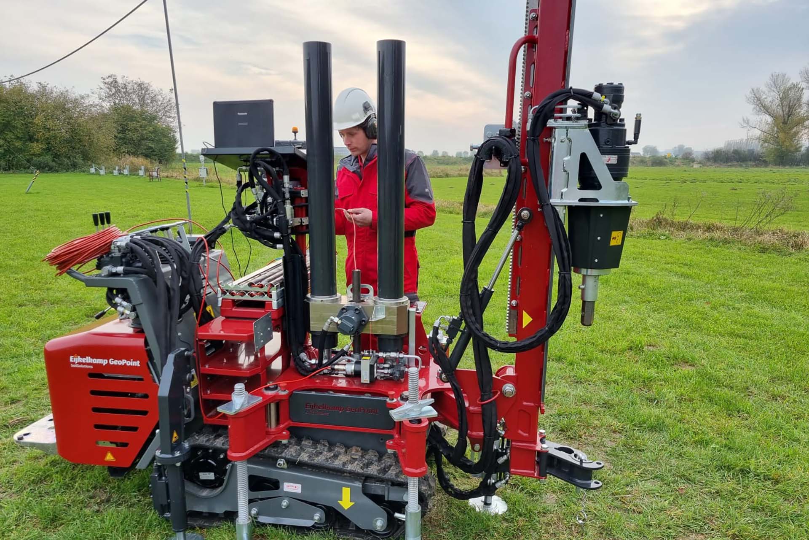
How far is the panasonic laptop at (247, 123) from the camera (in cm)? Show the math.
Edge pixels: (213, 123), (273, 123)
Physical span ≈ 34.5 cm
Span in the image = 273 - 213 = 60 px
Focal length ≈ 500 px
Distance = focal length * physical span / span in the image = 500 * 34.5 / 60 = 287.5 cm
